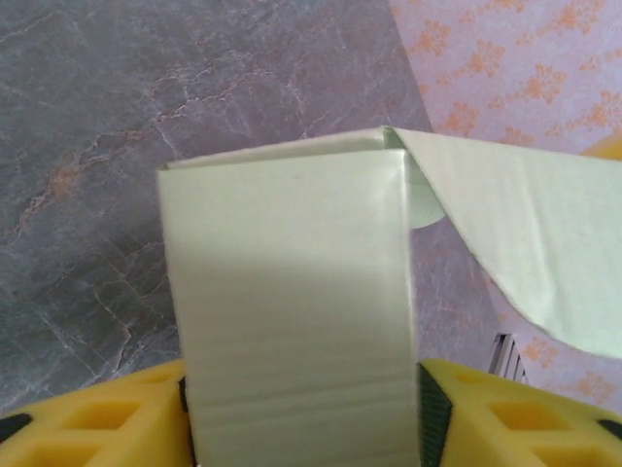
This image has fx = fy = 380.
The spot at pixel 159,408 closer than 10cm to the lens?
Yes
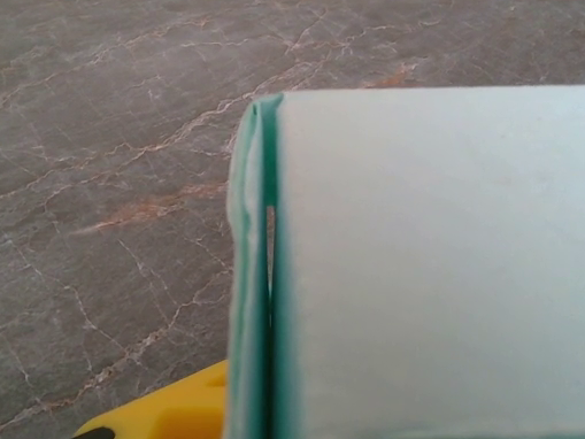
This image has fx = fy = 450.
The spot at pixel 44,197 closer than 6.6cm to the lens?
No
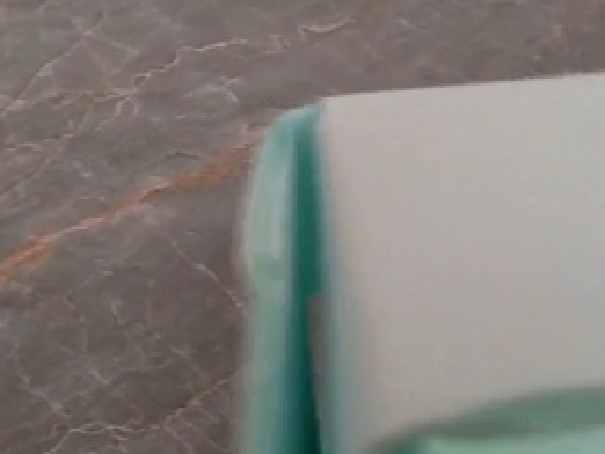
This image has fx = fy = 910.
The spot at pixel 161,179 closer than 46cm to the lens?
Yes
